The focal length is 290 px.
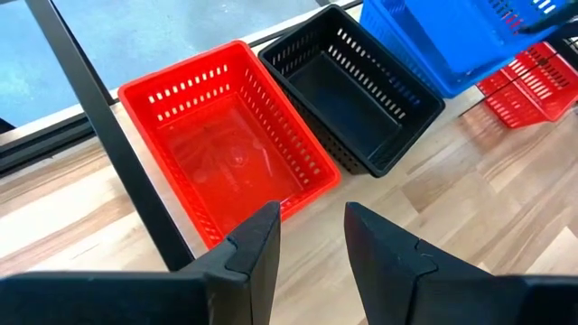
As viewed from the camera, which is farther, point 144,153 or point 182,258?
point 144,153

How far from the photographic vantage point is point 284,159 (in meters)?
0.293

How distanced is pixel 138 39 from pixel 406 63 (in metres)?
1.339

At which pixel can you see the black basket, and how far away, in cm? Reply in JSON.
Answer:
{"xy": [351, 86], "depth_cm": 34.5}

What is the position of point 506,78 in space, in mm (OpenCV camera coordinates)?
(299, -120, 403)

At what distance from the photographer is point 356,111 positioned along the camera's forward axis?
0.335m

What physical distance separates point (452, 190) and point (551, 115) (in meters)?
0.181

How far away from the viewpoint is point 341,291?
31.5 cm

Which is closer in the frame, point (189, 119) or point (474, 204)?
point (189, 119)

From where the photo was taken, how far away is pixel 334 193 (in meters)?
0.300

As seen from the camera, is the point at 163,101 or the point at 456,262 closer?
the point at 456,262

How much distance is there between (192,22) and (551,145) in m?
1.426

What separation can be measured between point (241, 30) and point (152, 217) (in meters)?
1.461

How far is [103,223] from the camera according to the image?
293mm

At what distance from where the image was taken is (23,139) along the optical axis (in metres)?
0.291

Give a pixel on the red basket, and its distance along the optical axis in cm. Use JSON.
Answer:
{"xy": [221, 143], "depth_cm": 28.9}

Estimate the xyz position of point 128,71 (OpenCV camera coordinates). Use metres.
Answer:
(-0.685, -0.394, 1.222)

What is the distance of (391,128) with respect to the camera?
0.336 m

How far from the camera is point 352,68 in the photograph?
1.114 feet
